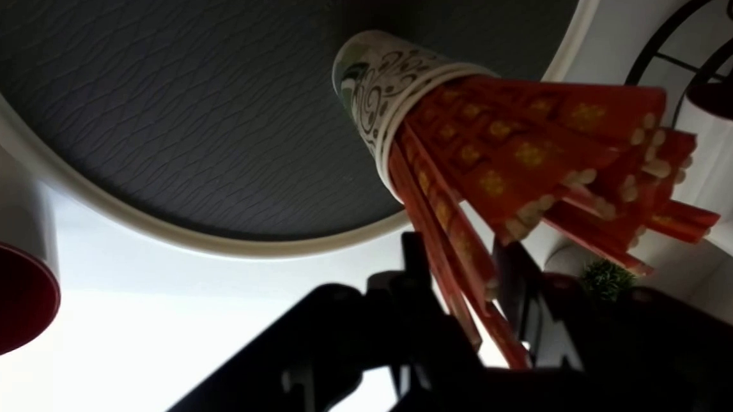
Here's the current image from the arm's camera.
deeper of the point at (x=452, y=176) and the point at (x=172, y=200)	point at (x=172, y=200)
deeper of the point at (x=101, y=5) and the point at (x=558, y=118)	point at (x=101, y=5)
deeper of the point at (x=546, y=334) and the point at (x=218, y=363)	point at (x=218, y=363)
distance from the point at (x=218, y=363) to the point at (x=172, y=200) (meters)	0.23
